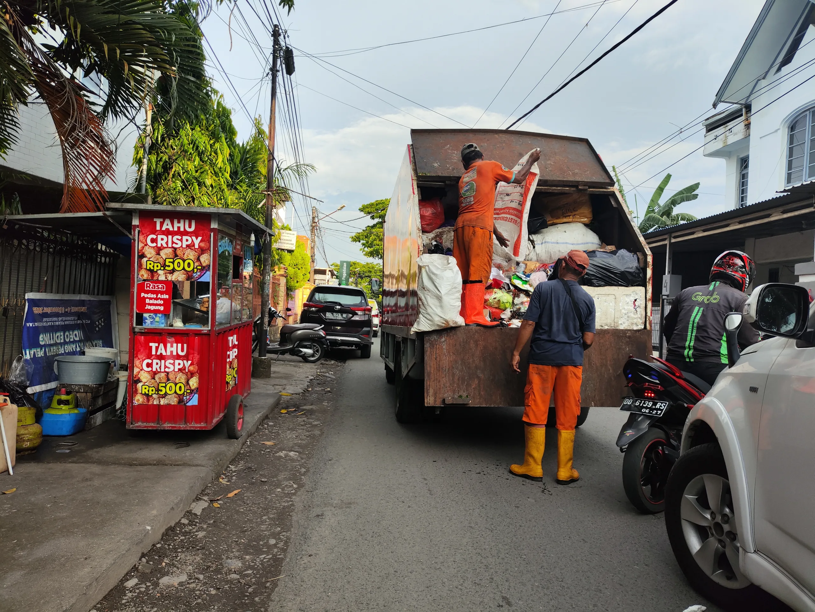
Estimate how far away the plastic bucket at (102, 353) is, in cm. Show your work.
Opposite edges: (85, 348), (119, 362)
Real size ≈ 40.4 cm
Apparent size = sqrt((119 - 85)^2 + (362 - 348)^2) = 37 px
Focal length ≈ 590 px
Distance from the camera = focal length * real size / apparent size = 590 * 40.4 / 37 = 644.2 cm
